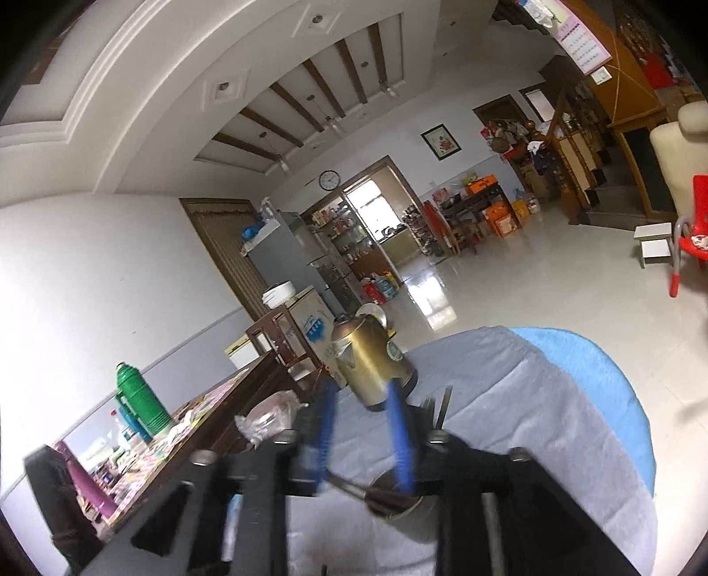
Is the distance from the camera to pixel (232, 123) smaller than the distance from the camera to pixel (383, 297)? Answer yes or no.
Yes

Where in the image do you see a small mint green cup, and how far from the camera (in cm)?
Small mint green cup not visible

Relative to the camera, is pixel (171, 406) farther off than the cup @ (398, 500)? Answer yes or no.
Yes

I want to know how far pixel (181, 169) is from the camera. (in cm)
203

